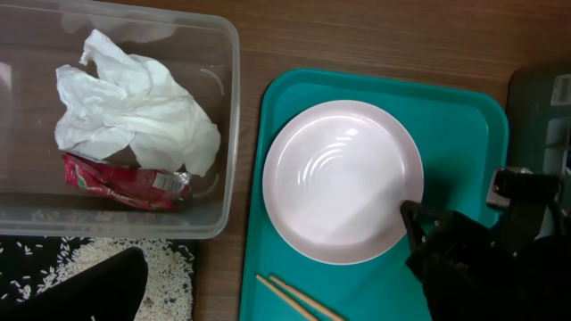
**Question:** If the plate seen at (339, 179) marks the destination, how far should the napkin seen at (135, 107) travel left/right, up/down and forward/back as the camera sees it?
(A) right: 8 inches; up: 3 inches; forward: 2 inches
(B) right: 8 inches; down: 3 inches; forward: 2 inches
(C) left: 8 inches; down: 3 inches; forward: 2 inches
(D) left: 8 inches; up: 3 inches; forward: 2 inches
**Answer:** B

**Question:** How far should the napkin seen at (135, 107) move left/right, up/down and forward/back, in the camera's frame, to reach where the red wrapper seen at (120, 182) is?
(A) left: 1 inch; down: 3 inches; forward: 1 inch
(B) left: 1 inch; up: 3 inches; forward: 1 inch
(C) right: 1 inch; down: 3 inches; forward: 1 inch
(D) right: 1 inch; up: 3 inches; forward: 1 inch
**Answer:** A

**Question:** Is the plate seen at (339, 179) too wide to fit between the fingers when they open to 14 inches?
(A) Yes
(B) No
**Answer:** B

